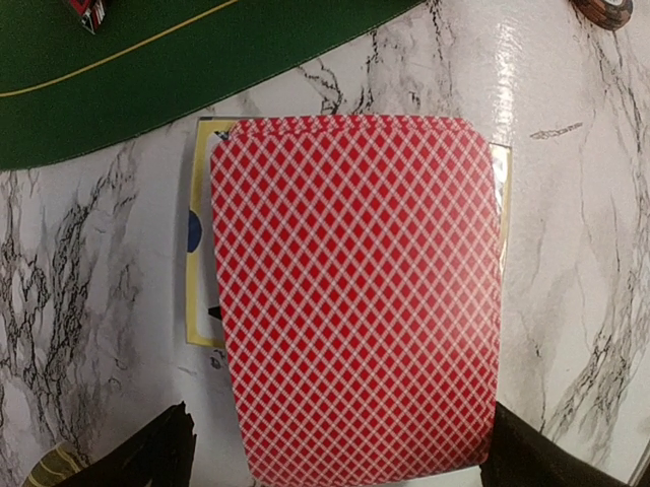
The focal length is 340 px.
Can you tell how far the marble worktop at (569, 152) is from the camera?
About 0.106 m from the camera.
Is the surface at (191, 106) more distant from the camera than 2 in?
Yes.
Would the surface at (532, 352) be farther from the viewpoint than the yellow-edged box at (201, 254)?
Yes.
